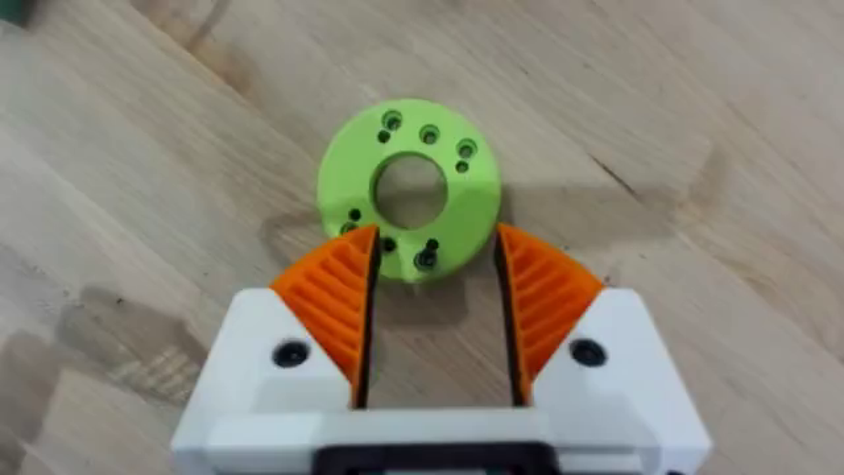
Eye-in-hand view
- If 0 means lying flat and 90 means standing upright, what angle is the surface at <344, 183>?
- 4 deg
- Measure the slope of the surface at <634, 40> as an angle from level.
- 0 deg
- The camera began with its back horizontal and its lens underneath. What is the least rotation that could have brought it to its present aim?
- 2 deg
